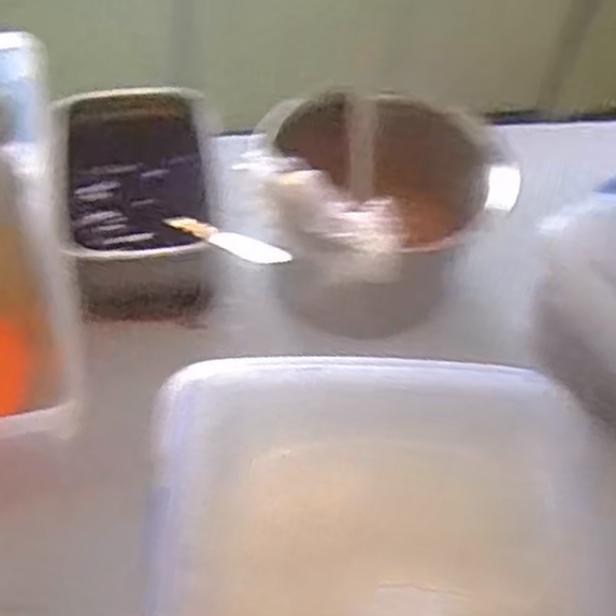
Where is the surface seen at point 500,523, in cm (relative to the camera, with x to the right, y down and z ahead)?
(10.4, 11.8, 45.8)

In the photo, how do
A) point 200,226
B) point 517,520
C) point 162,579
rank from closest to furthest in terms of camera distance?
point 162,579 < point 517,520 < point 200,226

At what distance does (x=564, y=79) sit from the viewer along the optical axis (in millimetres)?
2048

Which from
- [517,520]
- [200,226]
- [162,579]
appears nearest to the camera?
[162,579]

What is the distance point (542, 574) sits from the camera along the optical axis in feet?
1.431

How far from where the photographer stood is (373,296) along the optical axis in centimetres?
71.2

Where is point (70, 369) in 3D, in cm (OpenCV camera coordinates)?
(-14.3, 3.7, 49.0)

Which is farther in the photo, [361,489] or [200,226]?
[200,226]

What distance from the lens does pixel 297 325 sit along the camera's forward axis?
2.329 ft

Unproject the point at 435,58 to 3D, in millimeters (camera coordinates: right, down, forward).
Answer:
(258, -509, 1921)

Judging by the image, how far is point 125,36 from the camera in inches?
68.38

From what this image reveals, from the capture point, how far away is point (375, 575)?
43.8cm

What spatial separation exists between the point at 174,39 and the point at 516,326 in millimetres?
1250

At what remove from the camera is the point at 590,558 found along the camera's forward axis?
436mm

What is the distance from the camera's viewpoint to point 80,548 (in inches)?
18.80

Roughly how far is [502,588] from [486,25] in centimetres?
166.6

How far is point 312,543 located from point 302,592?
0.029 m

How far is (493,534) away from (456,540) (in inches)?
0.79

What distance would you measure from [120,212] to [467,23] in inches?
55.29

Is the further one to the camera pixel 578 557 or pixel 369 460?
pixel 369 460

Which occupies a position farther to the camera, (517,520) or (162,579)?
(517,520)

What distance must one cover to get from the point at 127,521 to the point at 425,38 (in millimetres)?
1588

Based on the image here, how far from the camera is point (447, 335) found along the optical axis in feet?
2.364
